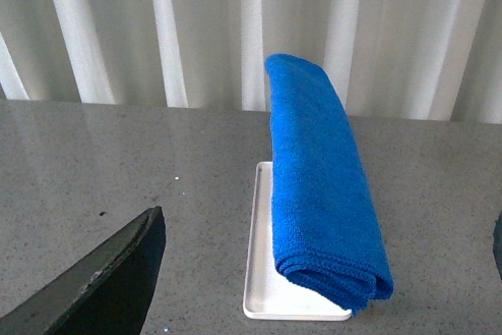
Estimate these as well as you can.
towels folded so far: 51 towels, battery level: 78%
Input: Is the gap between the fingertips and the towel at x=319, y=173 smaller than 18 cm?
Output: No
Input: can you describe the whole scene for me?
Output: a folded blue towel lies partly over a white tray on a speckled grey surface. behind it is a pale curtain or panel with vertical stripes, and dark gripper parts poke in at the left and right edges.
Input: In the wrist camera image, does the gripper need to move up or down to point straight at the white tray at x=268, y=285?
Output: down
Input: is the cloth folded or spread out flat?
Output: folded
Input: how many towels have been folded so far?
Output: 51 towels have been folded so far.
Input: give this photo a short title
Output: blue towel over a white tray
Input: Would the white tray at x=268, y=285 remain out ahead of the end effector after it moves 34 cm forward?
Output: No
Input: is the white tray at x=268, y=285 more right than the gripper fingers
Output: No
